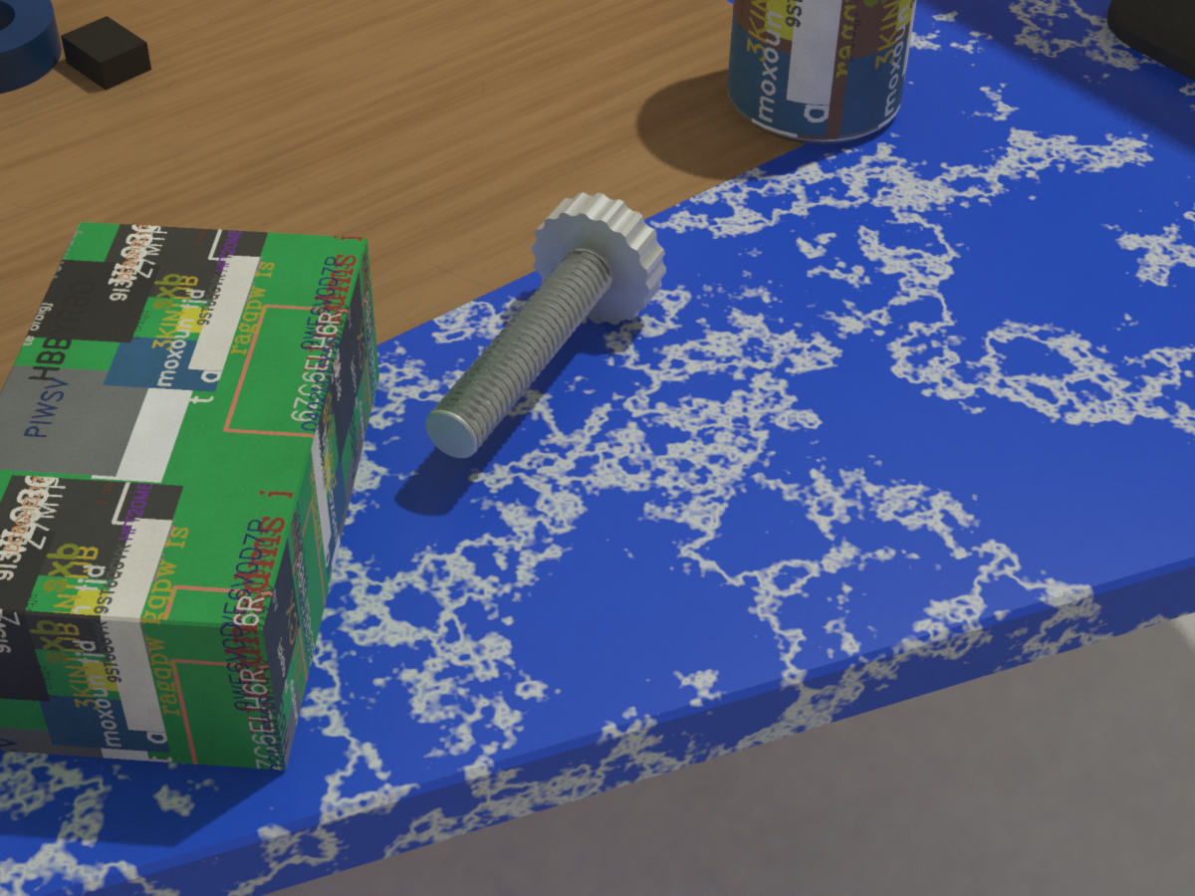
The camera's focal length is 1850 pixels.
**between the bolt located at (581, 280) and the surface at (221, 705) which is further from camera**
the bolt located at (581, 280)

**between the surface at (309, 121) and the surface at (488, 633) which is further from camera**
the surface at (309, 121)

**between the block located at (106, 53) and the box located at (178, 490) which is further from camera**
the block

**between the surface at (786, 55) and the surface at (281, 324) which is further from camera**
the surface at (786, 55)

